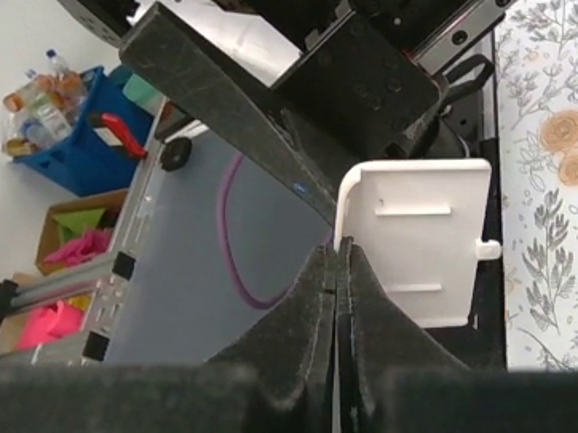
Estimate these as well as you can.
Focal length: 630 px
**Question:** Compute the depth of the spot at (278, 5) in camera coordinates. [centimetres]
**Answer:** Its depth is about 21.0 centimetres.

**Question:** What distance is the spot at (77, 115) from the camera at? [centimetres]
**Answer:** It's roughly 227.0 centimetres from the lens.

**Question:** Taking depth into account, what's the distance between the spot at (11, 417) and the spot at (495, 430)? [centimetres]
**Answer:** About 2.5 centimetres apart.

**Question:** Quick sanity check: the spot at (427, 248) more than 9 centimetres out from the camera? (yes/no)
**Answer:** Yes.

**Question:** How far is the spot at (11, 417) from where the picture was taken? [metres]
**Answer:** It's roughly 0.035 metres from the lens.

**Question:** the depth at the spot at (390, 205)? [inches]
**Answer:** Looks like 5.5 inches.

